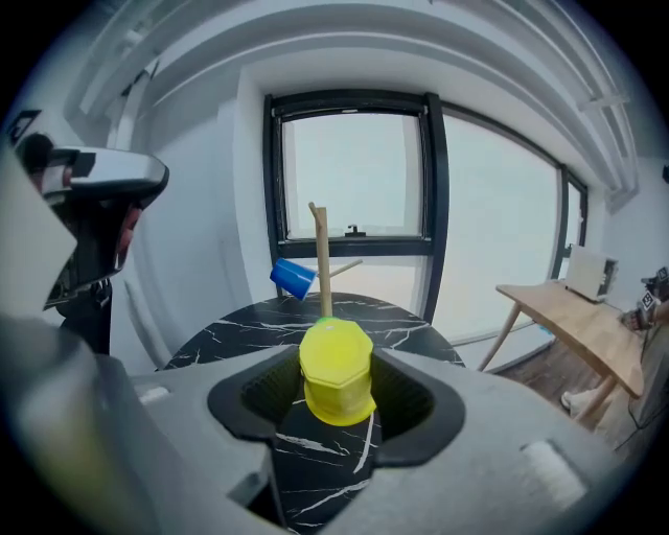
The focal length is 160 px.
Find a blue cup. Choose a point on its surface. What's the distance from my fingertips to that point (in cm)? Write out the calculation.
Where the fingertips would meet: pixel (326, 342), depth ≈ 10.7 cm
Blue cup: pixel (293, 275), depth ≈ 27.8 cm
Forward = object depth − fingertip depth = 27.8 − 10.7 = 17.1 cm
Right of the fingertips ≈ -7.1 cm
Down from the fingertips ≈ -4.1 cm
Straight-line distance = √(forward² + right² + down²) = √(17.1² + (-7.1)² + (-4.1)²) = 19.0 cm
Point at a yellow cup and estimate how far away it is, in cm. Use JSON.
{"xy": [338, 371], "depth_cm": 9.4}
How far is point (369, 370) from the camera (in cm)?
9.6
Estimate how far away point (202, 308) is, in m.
0.522
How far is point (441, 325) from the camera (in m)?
1.017
